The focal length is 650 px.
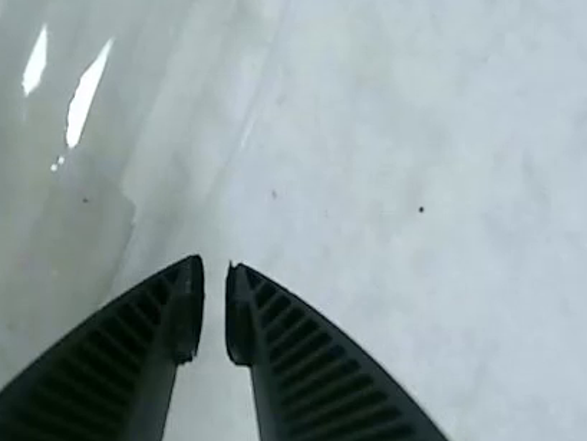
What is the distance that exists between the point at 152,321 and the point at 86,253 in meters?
0.028

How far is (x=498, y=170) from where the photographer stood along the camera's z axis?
14.5cm

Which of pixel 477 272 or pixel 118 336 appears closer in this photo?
pixel 118 336

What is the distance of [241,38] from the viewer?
0.428 ft

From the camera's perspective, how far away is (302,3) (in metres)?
0.132

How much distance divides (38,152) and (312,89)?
5.8 centimetres

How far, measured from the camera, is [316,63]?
13.4cm

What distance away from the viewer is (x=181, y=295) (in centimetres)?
11.8

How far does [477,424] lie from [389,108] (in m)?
0.077

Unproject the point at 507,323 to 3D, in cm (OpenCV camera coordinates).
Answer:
(4.9, 2.4, 15.2)

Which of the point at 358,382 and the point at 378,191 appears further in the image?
the point at 378,191

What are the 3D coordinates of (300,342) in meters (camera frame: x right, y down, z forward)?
(0.001, 0.021, 0.109)

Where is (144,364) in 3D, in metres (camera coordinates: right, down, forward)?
(-0.024, 0.023, 0.102)

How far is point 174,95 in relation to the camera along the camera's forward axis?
0.130 metres

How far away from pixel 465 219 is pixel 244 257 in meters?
0.050

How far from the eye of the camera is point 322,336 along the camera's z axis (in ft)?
0.363

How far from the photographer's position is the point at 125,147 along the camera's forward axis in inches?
5.13

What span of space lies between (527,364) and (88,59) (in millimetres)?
119

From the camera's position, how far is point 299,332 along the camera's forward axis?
112 millimetres

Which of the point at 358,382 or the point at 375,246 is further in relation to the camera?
the point at 375,246

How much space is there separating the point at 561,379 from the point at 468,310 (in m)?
0.030
